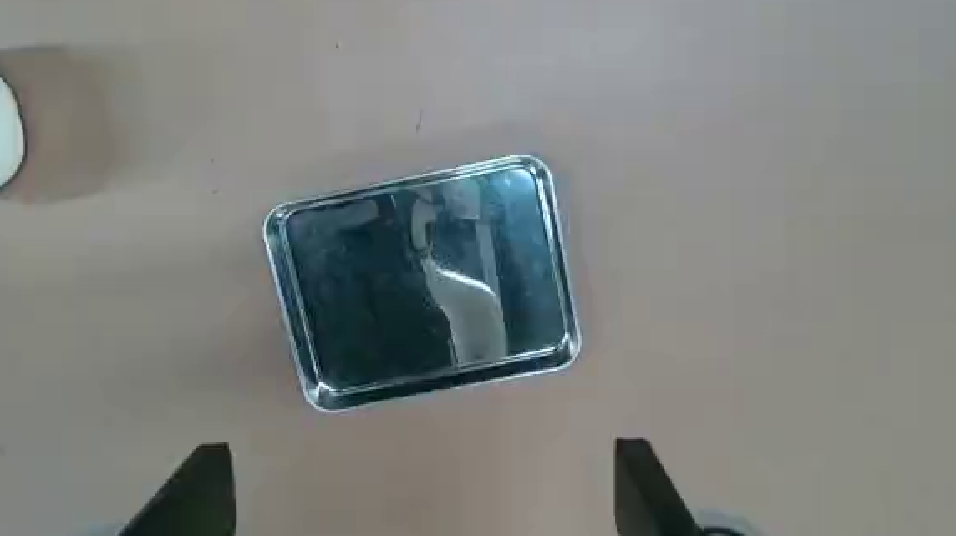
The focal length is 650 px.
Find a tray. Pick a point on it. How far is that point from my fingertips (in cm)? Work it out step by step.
Where the fingertips would meet: at (429, 444), depth ≈ 15.6 cm
Tray: at (422, 284), depth ≈ 60.1 cm
Ahead = object depth - fingertip depth = 60.1 - 15.6 = 44.5 cm
Right of the fingertips ≈ -3.1 cm
Down from the fingertips ≈ 0.7 cm
Straight-line distance = √(ahead² + right² + down²) = √(44.5² + (-3.1)² + 0.7²) = 44.6 cm
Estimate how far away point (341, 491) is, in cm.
64.0
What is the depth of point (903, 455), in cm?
63.1
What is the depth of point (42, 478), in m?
0.638
